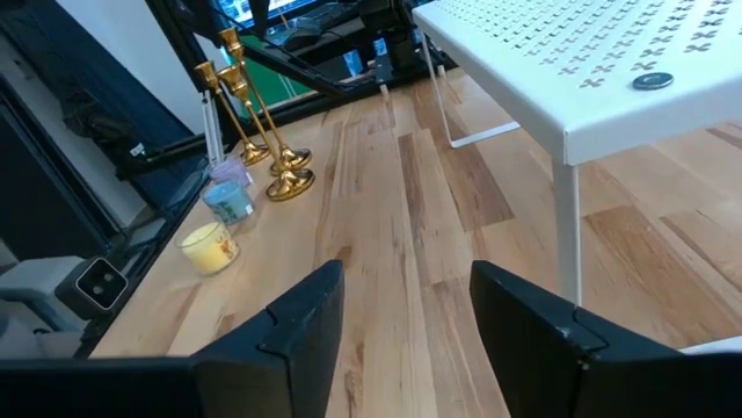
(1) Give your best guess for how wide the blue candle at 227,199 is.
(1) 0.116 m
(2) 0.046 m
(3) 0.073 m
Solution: 2
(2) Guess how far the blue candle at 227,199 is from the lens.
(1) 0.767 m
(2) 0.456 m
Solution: 2
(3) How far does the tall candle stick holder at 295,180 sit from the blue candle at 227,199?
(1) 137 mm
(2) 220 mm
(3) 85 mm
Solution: 3
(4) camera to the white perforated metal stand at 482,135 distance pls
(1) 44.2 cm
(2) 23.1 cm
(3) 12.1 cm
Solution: 1
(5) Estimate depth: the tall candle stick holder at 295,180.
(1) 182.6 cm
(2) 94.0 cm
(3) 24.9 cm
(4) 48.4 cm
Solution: 4
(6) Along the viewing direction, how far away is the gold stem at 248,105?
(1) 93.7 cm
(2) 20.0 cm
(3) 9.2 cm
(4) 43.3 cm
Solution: 4
